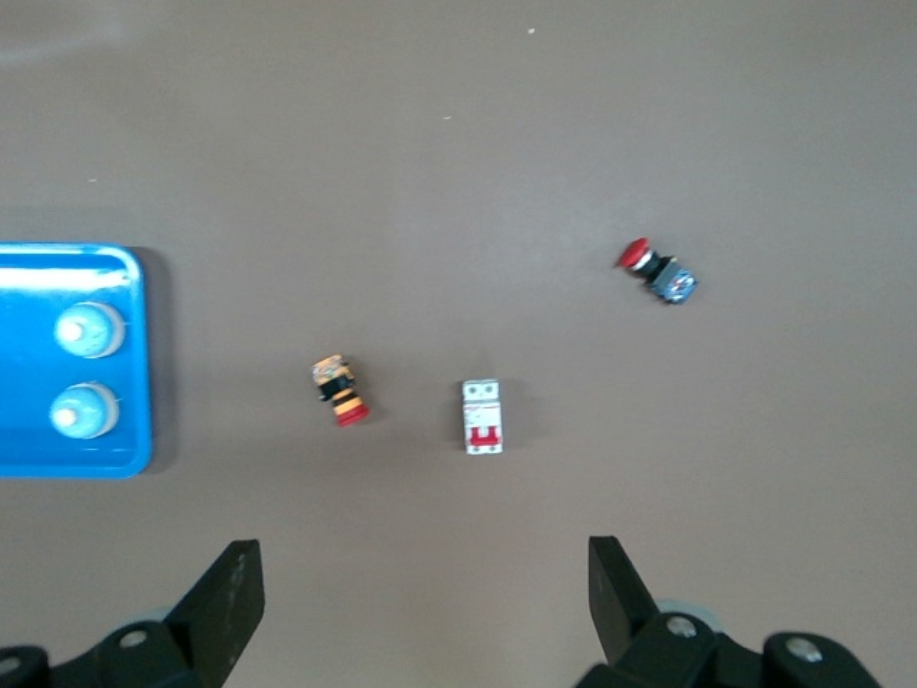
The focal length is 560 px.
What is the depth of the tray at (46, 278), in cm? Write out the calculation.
True span: about 26.3 cm
Edge pixels: (75, 244), (75, 476)
Span in pixels = 476 - 244 = 232 px
Distance = focal length * true span / span in pixels = 560 * 26.3 / 232 = 63.5 cm
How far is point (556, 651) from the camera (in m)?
0.67
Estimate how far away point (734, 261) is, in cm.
61.0
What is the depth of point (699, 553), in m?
0.65
